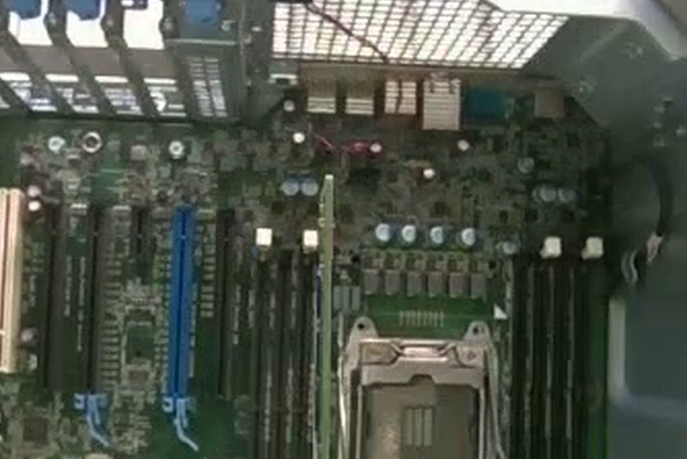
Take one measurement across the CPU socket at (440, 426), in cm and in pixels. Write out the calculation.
Actual span ≈ 7.6 cm
Edge pixels: (341, 425), (499, 428)
Apparent span = √((499 - 341)² + (428 - 425)²) = 158 px
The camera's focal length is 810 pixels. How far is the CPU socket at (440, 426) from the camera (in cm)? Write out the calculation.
Depth = focal length · actual span / apparent span = 810 · 7.6 / 158 = 39.0 cm
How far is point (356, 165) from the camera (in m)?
0.39
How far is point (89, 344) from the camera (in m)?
0.38
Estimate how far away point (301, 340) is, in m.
0.39
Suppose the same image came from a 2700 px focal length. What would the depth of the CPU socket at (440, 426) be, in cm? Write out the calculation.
Depth = focal length · actual span / apparent span = 2700 · 7.6 / 158 = 129.9 cm
